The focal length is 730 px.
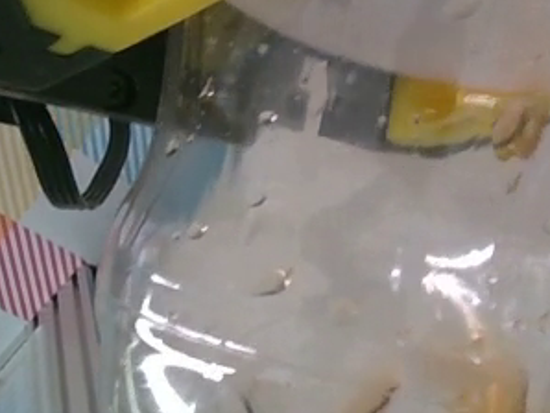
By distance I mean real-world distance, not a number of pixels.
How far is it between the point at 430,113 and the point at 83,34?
0.039 meters

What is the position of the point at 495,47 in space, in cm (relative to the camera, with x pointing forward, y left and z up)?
(7.9, -2.5, 1.8)

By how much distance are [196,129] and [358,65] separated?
0.069 ft

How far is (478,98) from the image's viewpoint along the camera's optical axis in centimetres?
8.0

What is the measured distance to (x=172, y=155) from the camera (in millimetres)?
89

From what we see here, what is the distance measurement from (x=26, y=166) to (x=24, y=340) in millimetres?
174

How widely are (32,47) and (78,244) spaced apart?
64.8cm

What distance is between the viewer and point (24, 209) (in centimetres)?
67.5

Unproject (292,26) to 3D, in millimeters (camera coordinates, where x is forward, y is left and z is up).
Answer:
(83, -2, 20)

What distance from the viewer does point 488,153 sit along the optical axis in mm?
82

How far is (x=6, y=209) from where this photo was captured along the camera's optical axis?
66.9 cm

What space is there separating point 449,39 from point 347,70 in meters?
0.012

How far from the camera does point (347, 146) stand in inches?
3.24

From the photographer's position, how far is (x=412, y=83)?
81mm

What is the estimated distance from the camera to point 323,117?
8.3 cm

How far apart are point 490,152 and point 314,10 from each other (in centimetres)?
2.6

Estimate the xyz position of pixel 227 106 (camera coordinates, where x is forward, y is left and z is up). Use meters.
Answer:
(0.087, 0.005, 0.012)

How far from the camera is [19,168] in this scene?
0.655m
